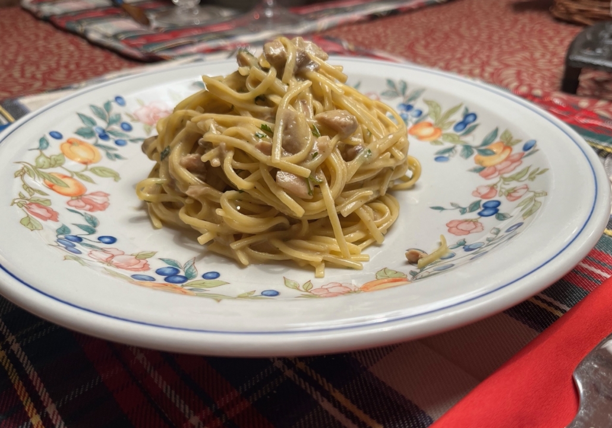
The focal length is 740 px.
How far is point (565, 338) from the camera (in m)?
0.24
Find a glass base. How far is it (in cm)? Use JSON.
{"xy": [188, 16], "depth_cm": 69.5}
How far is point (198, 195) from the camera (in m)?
0.31
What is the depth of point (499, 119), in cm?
35.0
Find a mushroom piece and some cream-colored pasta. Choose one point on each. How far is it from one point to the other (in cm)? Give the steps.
Mushroom piece: pixel (338, 122), depth ≈ 30.5 cm
Cream-colored pasta: pixel (281, 162), depth ≈ 29.1 cm
Offset in the image plane ≈ 2.9 cm
Depth offset = 30.5 − 29.1 = 1.4 cm
Straight-line distance = √(offset in the image plane² + depth offset²) = √(2.9² + 1.4²) = 3.2 cm
